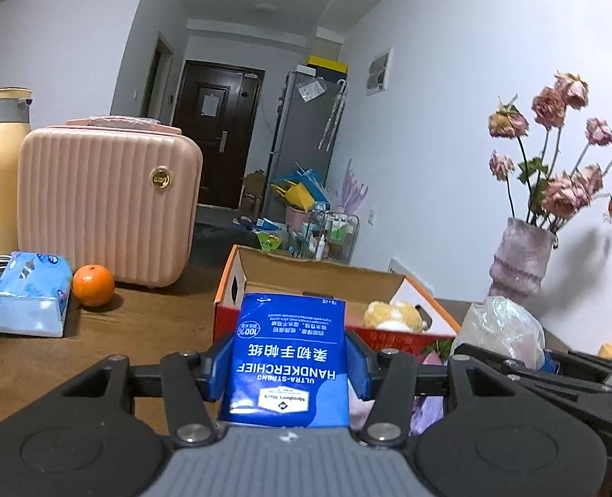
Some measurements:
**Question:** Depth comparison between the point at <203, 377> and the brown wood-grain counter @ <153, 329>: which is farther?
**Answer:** The brown wood-grain counter @ <153, 329>.

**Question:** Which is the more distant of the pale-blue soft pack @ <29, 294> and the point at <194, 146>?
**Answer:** The point at <194, 146>.

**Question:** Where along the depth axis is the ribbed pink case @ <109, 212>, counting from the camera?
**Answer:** Approx. 0.401 meters.

